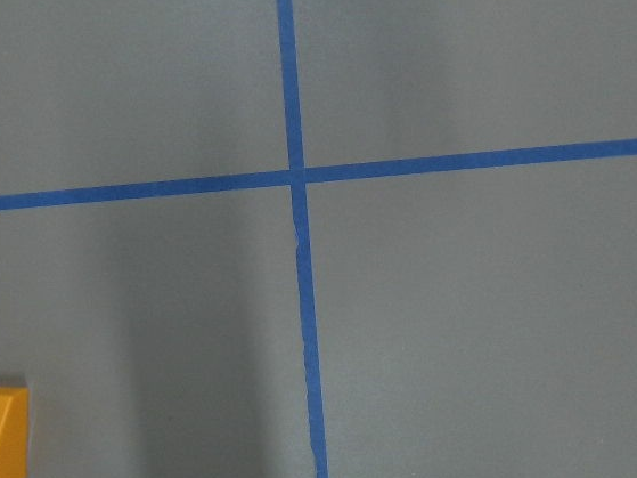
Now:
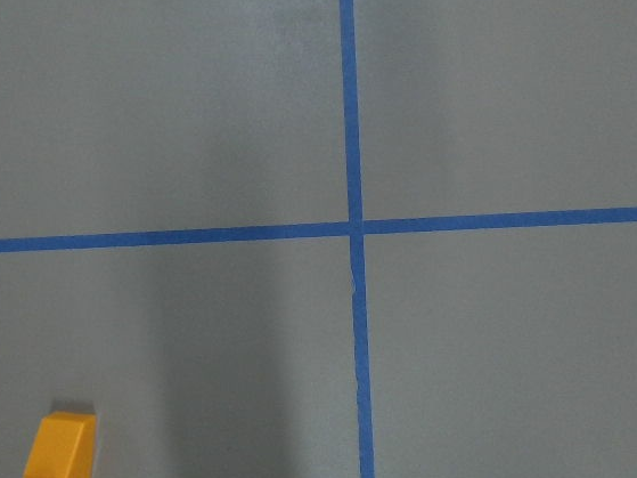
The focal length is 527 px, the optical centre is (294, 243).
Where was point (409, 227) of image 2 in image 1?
[355, 173]
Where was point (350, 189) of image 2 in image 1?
[289, 134]
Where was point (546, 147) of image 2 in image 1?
[502, 79]
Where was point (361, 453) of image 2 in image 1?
[311, 417]
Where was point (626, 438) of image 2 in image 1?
[590, 391]
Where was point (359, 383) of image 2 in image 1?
[306, 344]
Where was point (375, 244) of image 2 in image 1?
[318, 193]
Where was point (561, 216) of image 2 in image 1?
[519, 155]
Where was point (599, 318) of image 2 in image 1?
[562, 265]
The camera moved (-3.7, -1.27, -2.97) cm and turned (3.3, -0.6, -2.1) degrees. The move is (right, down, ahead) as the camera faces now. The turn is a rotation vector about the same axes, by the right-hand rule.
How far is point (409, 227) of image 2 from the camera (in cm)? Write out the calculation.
Same point in image 1: (355, 173)
Lens distortion: small
Corrected for the turn = (355, 173) rotated by (-3.3, 0.6, 2.1) degrees = (362, 206)
Parallax in x = 362 - 409 = -47 px
Pixels from centre = 362 - 294 = 68 px
Depth = (focal length × move right - pixels from centre × move ahead) / parallax = (527 × (-3.7) - 68 × (-2.97)) / (-47) = (-1949.9 - (-201.96)) / (-47) = -1747.94 / (-47) = 37.2 cm
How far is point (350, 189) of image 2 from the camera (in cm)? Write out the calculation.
Same point in image 1: (289, 134)
Lens distortion: small
Corrected for the turn = (289, 134) rotated by (-3.3, 0.6, 2.1) degrees = (298, 165)
Parallax in x = 298 - 350 = -52 px
Pixels from centre = 298 - 294 = 4 px
Depth = (focal length × move right - pixels from centre × move ahead) / parallax = (527 × (-3.7) - 4 × (-2.97)) / (-52) = (-1949.9 - (-11.88)) / (-52) = -1938.02 / (-52) = 37.3 cm
